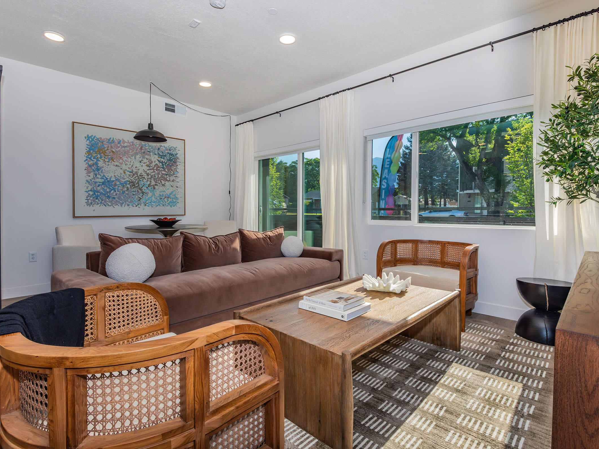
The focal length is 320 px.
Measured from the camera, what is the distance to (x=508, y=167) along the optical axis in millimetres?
3126

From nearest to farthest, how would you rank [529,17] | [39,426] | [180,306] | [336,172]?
[39,426] < [180,306] < [529,17] < [336,172]

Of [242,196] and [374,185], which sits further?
[242,196]

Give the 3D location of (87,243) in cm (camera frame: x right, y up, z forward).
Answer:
(-256, -23, 381)

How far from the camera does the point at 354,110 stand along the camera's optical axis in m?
4.11

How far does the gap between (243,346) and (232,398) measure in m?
0.13

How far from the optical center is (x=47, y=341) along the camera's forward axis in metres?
0.91

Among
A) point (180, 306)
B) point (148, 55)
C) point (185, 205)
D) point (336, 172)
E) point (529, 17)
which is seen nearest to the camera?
point (180, 306)

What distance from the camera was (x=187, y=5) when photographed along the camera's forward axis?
2.64 meters

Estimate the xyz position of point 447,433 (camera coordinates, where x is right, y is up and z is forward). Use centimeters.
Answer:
(66, -93, 147)

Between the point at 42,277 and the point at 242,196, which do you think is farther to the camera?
the point at 242,196

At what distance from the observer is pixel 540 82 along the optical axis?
2.75 meters

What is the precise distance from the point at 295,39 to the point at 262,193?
281 centimetres

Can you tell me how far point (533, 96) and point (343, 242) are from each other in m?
2.37

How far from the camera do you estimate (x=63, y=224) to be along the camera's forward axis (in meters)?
3.94

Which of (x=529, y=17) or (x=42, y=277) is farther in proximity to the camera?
(x=42, y=277)

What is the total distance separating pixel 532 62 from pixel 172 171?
4489 mm

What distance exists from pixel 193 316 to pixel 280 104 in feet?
12.6

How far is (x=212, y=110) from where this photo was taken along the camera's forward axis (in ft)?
17.9

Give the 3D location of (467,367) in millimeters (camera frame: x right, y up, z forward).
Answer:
(1063, -905, 2089)

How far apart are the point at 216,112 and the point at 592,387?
18.9 feet

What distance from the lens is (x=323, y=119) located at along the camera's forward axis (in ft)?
14.4

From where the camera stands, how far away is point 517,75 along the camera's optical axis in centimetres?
295
